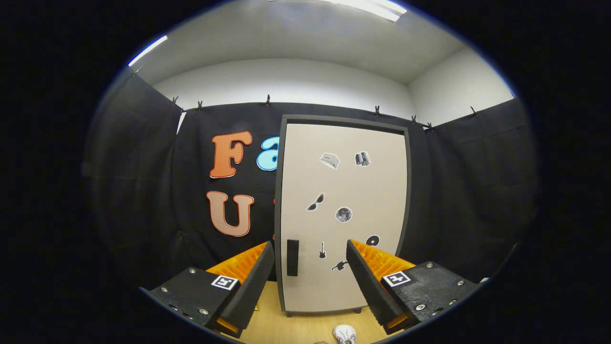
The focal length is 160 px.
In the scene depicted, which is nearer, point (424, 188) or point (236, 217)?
point (236, 217)

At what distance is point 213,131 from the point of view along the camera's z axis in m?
0.828

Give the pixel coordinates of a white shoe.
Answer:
(344, 333)

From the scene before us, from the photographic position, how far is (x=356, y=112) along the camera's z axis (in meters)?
0.992

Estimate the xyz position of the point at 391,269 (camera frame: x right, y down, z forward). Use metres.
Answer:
(0.056, 0.072, 0.079)

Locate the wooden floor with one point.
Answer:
(267, 325)

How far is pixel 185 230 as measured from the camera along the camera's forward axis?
71.2 cm

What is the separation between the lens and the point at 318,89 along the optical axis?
1.429m

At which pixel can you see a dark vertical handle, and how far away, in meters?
(292, 257), 0.334 meters

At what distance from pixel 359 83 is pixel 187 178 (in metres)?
2.074

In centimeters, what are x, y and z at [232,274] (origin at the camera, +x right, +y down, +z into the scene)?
(-5.3, 7.6, 7.9)

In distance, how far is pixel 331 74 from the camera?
148.6 centimetres

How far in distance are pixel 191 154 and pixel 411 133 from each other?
5.428ft

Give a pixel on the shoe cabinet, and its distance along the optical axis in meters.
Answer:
(343, 215), 0.360 meters

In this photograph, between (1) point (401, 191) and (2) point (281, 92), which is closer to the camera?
(1) point (401, 191)

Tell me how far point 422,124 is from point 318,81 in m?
1.208

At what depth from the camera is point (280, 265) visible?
13.66 inches

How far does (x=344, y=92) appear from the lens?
147.6 centimetres

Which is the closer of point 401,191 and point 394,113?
point 401,191

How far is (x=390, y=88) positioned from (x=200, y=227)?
2.660 m

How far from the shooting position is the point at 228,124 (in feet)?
2.782
